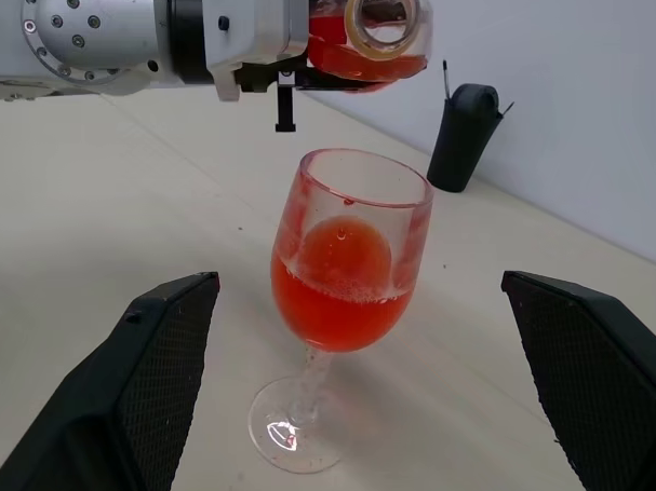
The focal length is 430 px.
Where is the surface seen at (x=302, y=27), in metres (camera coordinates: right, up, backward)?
(-0.010, 0.084, -0.162)

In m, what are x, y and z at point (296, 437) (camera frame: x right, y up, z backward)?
(-0.020, -0.120, -0.264)

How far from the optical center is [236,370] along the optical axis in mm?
295

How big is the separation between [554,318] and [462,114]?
49.0cm

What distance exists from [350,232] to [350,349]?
0.057 meters

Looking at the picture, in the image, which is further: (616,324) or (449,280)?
(449,280)

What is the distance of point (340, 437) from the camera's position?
271 millimetres

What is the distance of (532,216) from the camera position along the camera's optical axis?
1.930 feet

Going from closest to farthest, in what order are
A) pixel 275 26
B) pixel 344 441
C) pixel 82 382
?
1. pixel 82 382
2. pixel 275 26
3. pixel 344 441

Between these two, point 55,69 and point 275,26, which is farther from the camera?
point 55,69

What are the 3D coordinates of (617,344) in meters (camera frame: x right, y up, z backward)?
(0.046, -0.016, -0.068)

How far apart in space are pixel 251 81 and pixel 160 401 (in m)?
0.191

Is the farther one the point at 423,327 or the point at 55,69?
the point at 423,327

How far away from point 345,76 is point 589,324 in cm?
16.7

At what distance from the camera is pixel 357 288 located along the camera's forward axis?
0.172 metres

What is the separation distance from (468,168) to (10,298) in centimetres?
52.2

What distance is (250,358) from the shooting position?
0.305m

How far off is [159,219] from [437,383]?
29.9 cm

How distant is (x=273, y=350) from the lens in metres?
0.316

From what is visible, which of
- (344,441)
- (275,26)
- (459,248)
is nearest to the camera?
(275,26)

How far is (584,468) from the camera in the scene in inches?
2.94

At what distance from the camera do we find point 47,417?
57mm

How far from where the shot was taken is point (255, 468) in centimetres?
24.4
